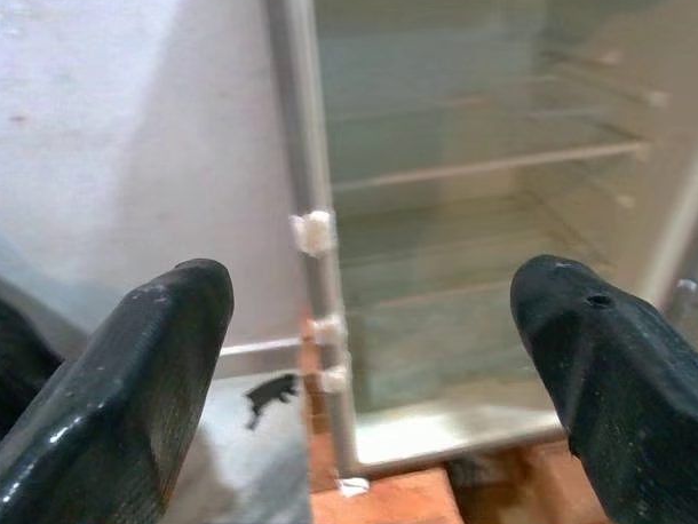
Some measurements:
[request] Which has more distance from the camera: the point at 287,56 or the point at 7,136?
[reply] The point at 7,136.
[request] Does the gap between the lens and the point at 621,390 exceed 3 cm? Reply YES or NO.
[reply] YES.
[request] Between the point at 172,50 and the point at 295,431, how much farther out is the latter?
[reply] ~32.3 cm.
[request] Figure out the depth difference between the point at 18,315 and the closer point at 643,450
[reply] ~78.6 cm.
